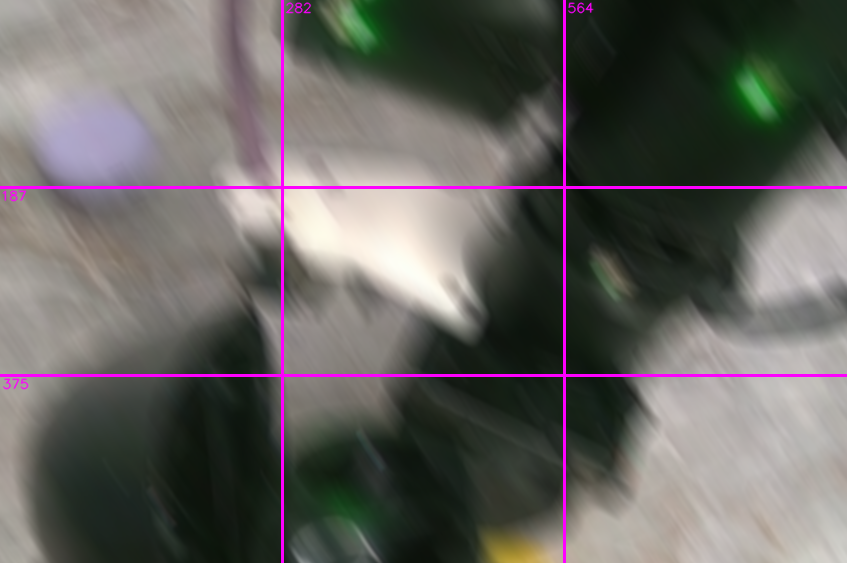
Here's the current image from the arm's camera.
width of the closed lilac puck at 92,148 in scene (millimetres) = 49
